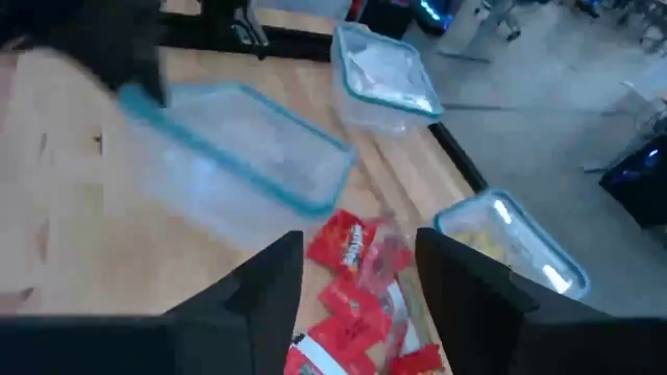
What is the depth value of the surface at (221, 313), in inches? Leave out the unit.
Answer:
2.2
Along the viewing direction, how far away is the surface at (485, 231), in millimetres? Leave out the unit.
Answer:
432
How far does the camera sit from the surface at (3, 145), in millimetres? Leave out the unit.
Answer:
356
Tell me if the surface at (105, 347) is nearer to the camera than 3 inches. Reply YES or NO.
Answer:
YES
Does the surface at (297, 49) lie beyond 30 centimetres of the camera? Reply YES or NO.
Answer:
YES
